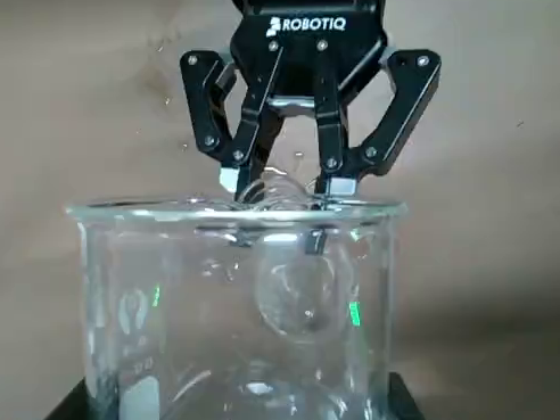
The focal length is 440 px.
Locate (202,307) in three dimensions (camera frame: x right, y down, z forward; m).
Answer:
(-0.035, 0.044, 0.196)

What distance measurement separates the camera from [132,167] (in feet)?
1.399

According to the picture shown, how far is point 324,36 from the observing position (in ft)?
0.718

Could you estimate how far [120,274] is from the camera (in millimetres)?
181

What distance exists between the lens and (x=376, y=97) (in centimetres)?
45.2

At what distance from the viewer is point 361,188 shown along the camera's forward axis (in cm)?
40.6

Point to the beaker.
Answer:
[235,330]

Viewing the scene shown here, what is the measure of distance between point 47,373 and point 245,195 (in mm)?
245

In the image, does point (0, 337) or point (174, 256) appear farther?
point (0, 337)

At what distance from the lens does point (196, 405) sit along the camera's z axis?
0.173m

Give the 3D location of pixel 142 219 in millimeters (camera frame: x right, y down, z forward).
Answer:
(-57, 4, 181)

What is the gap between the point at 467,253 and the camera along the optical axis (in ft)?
1.205

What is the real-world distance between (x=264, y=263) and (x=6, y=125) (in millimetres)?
392

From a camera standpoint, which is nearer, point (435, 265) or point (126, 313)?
point (126, 313)

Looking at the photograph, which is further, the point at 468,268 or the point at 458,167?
the point at 458,167

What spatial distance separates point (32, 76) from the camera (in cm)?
49.4

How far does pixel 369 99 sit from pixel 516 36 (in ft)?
0.591

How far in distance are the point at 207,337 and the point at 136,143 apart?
0.296 m
